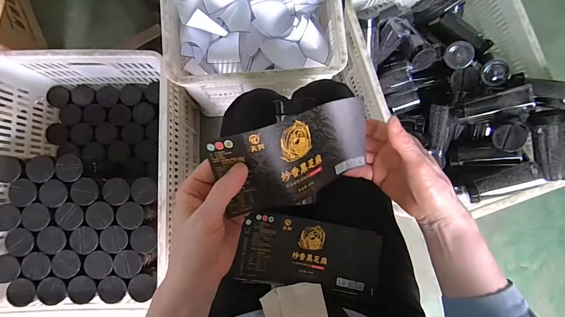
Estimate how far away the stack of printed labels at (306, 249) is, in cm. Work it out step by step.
Opposite edges: (238, 246), (379, 265)
Physical size ≈ 20.7 cm
Size in the image = √((379 − 238)² + (265 − 246)²) = 142 px
Focal length ≈ 300 px
Depth = focal length × physical size / size in the image = 300 × 20.7 / 142 = 43.7 cm
